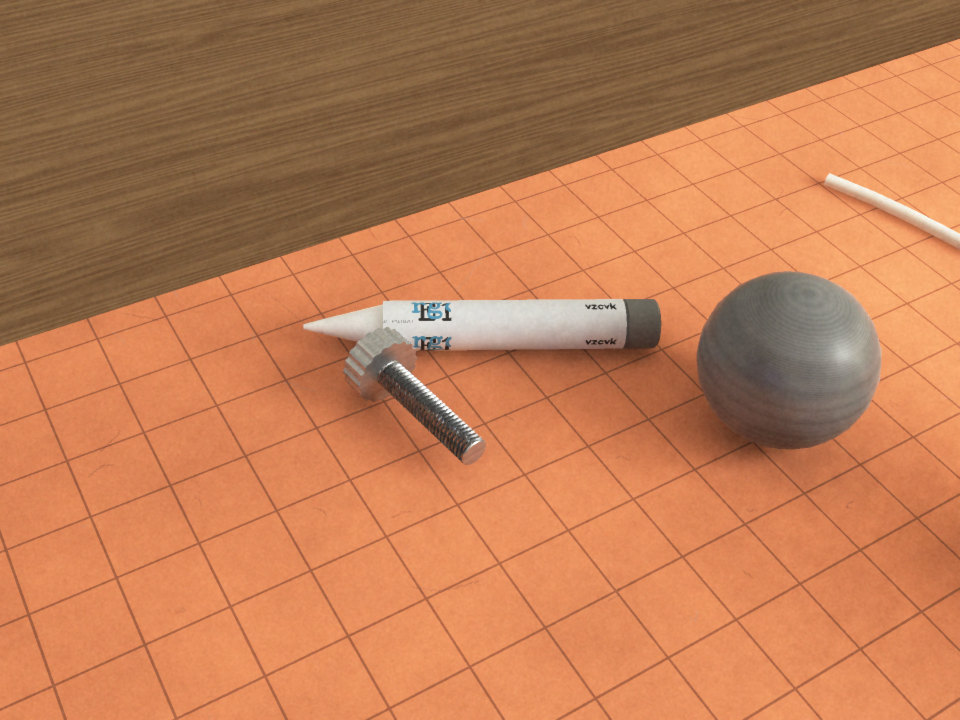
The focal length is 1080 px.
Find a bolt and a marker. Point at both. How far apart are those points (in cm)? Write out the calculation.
Bolt: at (391, 376), depth ≈ 35.1 cm
Marker: at (506, 324), depth ≈ 37.2 cm
Difference across the image ≈ 4.2 cm
Depth difference = 37.2 − 35.1 = 2.1 cm
Total distance = √(difference across the image² + depth difference²) = √(4.2² + 2.1²) = 4.7 cm
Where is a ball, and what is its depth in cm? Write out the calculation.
Pixel: (789, 360)
Edge pixels: (697, 360), (881, 360)
Span in the image = 881 − 697 = 184 px
Real span ≈ 5.5 cm
Distance = focal length × real span ÷ span in the image = 1080 × 5.5 ÷ 184 = 32.3 cm
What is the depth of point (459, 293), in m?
0.404
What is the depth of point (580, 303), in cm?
37.7
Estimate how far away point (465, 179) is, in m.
1.524
